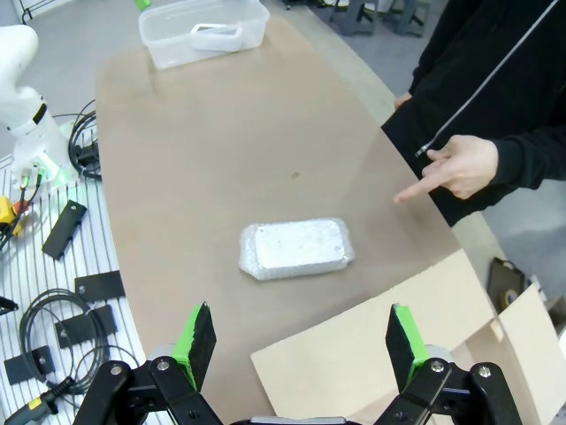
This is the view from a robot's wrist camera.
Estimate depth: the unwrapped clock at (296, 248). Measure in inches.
The depth of the unwrapped clock at (296, 248) is 19 inches.
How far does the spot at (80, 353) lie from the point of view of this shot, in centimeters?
The camera sees the spot at (80, 353) at a depth of 54 centimeters.
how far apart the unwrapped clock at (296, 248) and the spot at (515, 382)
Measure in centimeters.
As the crow flies, the unwrapped clock at (296, 248) to the spot at (515, 382) is 43 centimeters.
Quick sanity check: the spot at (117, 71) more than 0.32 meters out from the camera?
Yes
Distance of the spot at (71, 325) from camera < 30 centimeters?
No
